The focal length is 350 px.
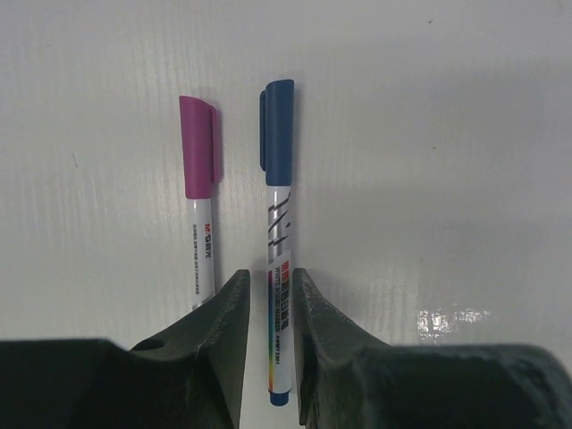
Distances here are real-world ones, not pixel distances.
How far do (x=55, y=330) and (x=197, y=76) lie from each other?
141mm

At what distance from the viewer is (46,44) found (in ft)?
0.49

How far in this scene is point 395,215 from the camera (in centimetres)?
14.9

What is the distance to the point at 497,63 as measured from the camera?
0.14m

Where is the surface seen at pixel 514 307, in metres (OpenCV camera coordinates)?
(0.098, 0.039, 0.150)

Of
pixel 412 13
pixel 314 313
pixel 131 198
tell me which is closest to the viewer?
pixel 314 313

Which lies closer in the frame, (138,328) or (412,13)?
(412,13)

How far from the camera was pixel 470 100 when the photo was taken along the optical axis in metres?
0.14

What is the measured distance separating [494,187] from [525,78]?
0.04 metres

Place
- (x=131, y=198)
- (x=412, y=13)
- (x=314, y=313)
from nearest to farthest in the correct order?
1. (x=314, y=313)
2. (x=412, y=13)
3. (x=131, y=198)

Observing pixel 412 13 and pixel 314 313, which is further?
pixel 412 13

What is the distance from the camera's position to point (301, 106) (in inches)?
5.73

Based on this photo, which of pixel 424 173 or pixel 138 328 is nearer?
pixel 424 173

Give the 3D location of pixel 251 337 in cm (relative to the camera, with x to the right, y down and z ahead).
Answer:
(-1.8, 5.6, 16.2)

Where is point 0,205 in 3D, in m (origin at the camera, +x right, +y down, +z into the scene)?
(-0.138, -0.006, 0.163)

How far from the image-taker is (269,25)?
0.14 m

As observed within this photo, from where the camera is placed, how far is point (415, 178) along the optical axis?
0.15 metres

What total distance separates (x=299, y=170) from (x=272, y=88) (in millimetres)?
35

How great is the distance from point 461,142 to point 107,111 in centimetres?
15.3

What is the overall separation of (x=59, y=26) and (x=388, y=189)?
0.521ft

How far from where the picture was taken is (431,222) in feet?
0.48

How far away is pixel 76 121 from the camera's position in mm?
155
